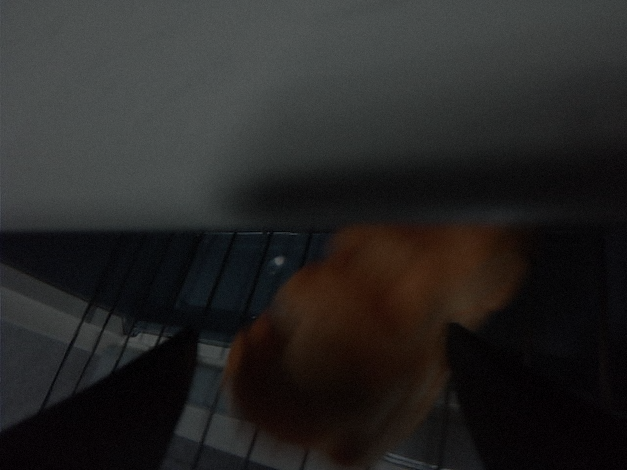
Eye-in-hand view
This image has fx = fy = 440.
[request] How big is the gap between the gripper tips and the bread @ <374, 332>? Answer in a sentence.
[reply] From the end effector fingertips to the bread @ <374, 332> it is 16 mm.
